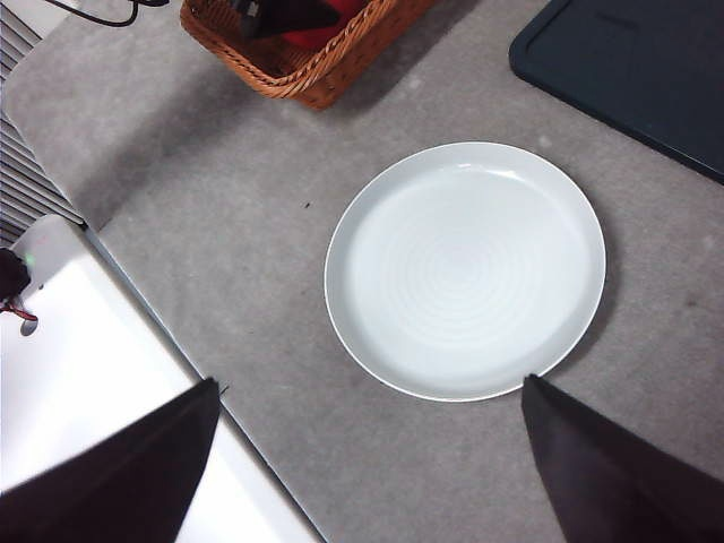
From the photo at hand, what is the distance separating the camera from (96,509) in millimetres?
77

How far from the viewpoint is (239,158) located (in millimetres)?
465

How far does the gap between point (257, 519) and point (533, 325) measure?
22.0 centimetres

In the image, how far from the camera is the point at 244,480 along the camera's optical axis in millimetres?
351

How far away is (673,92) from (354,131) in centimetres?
23.5

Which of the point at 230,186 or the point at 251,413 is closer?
the point at 251,413

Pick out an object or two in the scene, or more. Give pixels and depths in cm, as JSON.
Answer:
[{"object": "white ledge", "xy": [92, 375], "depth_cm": 43.0}]

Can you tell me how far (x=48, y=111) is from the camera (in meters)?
0.591

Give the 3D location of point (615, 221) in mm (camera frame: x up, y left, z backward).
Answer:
(32, -159, -333)

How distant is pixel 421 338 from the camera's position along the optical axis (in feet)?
1.124

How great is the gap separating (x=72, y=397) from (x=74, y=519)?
41.7cm

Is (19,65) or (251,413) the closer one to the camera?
(251,413)

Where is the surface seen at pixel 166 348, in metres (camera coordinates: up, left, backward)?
(-0.064, 0.166, -0.416)

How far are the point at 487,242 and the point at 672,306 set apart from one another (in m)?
0.117

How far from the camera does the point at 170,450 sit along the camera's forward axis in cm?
9.7

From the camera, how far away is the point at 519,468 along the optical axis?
29.8 cm

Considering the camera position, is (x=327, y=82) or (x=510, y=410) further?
(x=327, y=82)

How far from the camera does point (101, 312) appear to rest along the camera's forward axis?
453mm
